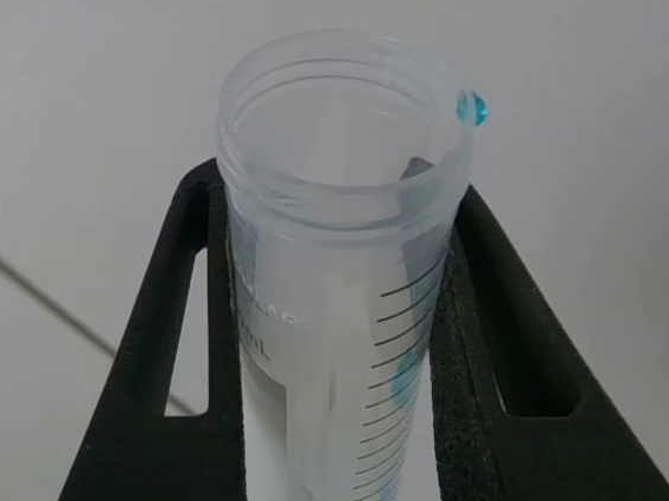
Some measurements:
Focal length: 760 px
- How far off is pixel column 71, row 19 from whoever took this picture? Measure in metres. Return JSON.
- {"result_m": 0.287}
- what is distance of pixel column 112, row 147 to the camera
Measure in metres. Return JSON.
- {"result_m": 0.302}
- Distance of pixel column 138, row 84 from the lens? Measure in metres. Return JSON.
- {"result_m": 0.295}
- Looking at this photo, what's the depth of pixel column 641, row 72? Measure in metres. Return JSON.
- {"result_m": 0.301}
